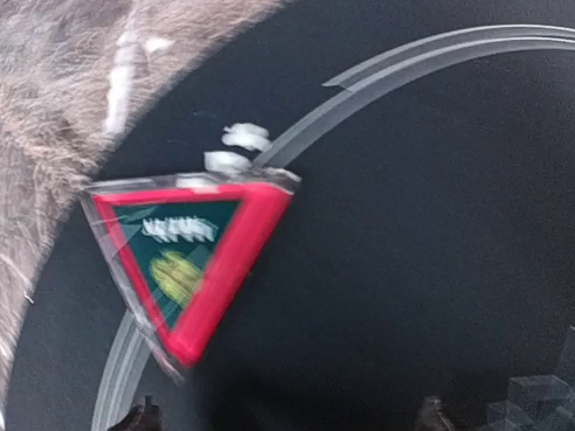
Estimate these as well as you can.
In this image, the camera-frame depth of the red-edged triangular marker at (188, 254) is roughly 0.12m.
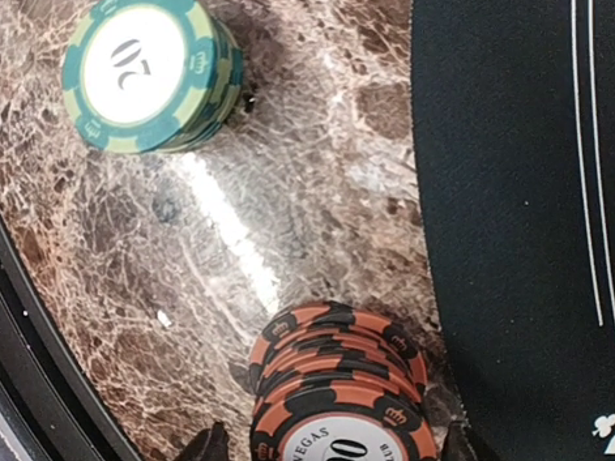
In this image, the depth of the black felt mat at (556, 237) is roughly 0.11m.
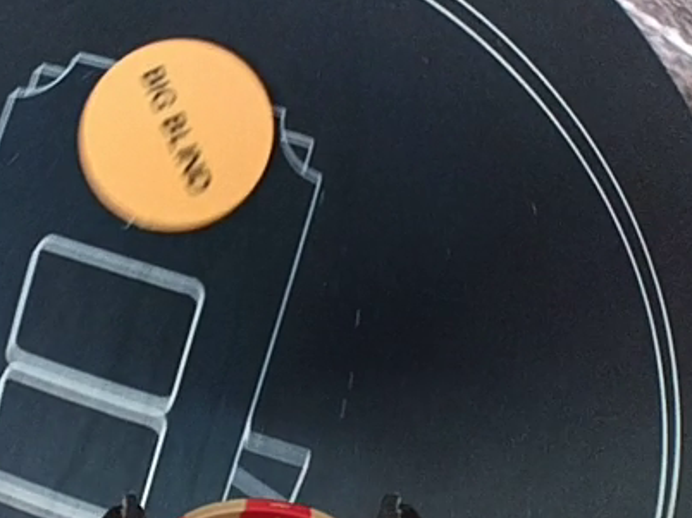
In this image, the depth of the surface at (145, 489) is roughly 0.14m.
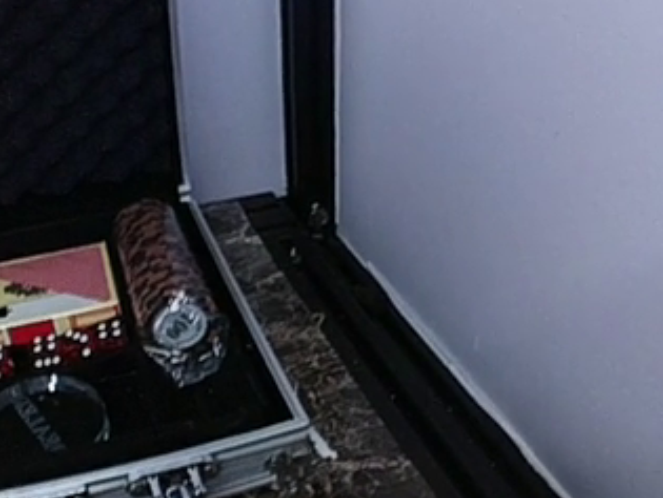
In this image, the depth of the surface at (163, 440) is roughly 0.25m.
